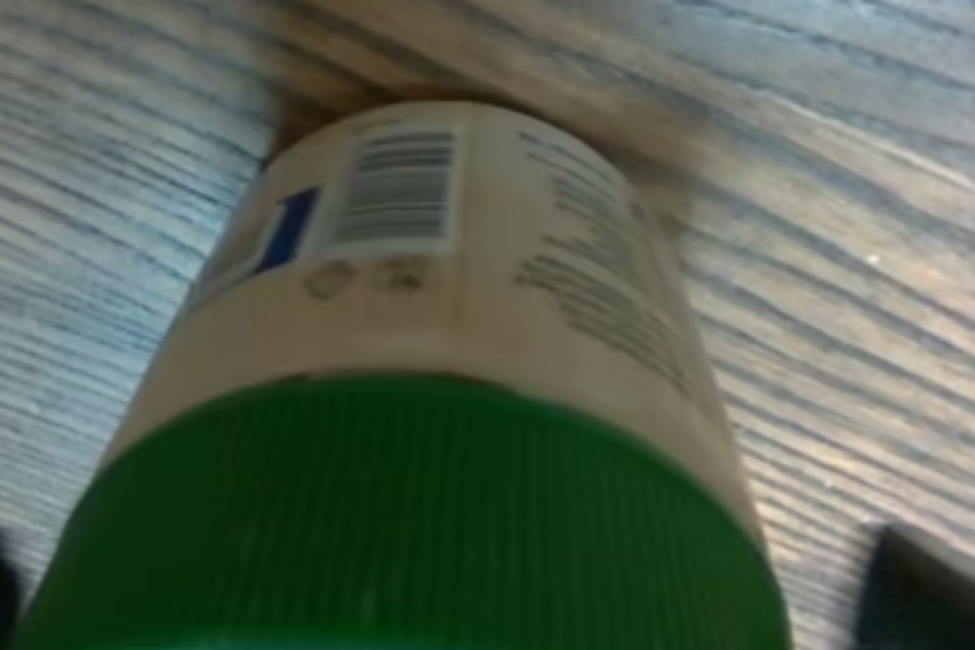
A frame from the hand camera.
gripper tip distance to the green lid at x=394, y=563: 43 mm
